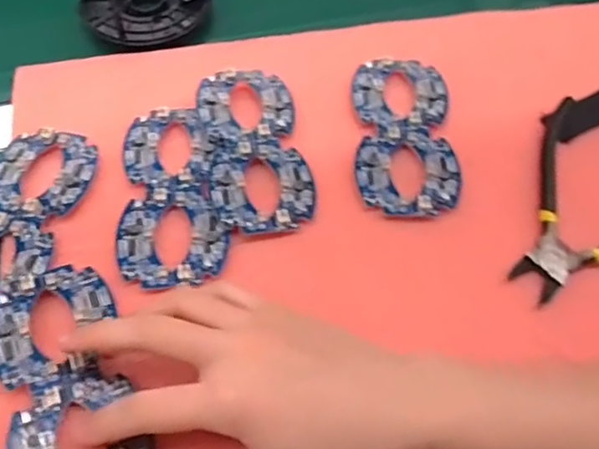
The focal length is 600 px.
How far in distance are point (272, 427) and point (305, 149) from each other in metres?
0.183

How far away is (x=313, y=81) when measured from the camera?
427 mm

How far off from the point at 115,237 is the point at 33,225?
0.050 m

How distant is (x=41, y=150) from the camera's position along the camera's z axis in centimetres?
38.1

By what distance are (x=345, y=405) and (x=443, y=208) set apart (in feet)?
0.489

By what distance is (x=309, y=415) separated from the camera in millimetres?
279

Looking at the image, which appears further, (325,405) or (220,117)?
(220,117)

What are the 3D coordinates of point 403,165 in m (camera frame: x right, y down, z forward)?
(0.067, -0.039, 0.393)

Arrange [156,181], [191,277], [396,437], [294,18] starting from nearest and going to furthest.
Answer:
[396,437]
[191,277]
[156,181]
[294,18]

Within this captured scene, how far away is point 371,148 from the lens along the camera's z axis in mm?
396

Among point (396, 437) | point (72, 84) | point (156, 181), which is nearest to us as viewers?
point (396, 437)

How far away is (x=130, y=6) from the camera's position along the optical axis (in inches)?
18.26

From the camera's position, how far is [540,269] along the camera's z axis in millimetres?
358

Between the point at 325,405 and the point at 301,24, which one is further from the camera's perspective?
the point at 301,24

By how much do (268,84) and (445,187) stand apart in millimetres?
141

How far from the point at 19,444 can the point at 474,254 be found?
0.262 meters

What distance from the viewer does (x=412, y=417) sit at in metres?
0.283

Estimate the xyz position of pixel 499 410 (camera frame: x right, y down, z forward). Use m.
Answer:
(0.094, 0.086, 0.299)

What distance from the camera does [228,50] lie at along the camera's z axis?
1.455 feet

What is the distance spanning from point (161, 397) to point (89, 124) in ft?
0.653

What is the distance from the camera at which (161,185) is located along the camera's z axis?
37.4 centimetres

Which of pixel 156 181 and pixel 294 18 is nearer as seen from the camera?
pixel 156 181

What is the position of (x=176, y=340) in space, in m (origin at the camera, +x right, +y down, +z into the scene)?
(-0.058, 0.053, 0.286)
